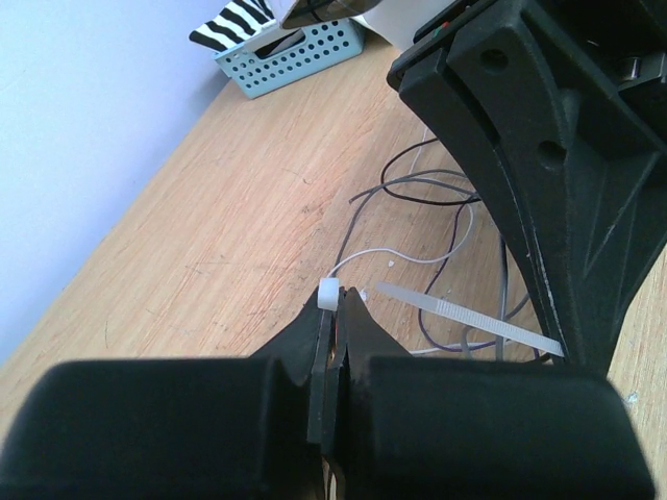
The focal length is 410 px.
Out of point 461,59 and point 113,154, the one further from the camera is point 113,154.
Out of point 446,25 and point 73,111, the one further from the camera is point 73,111.
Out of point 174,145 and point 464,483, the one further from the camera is point 174,145.
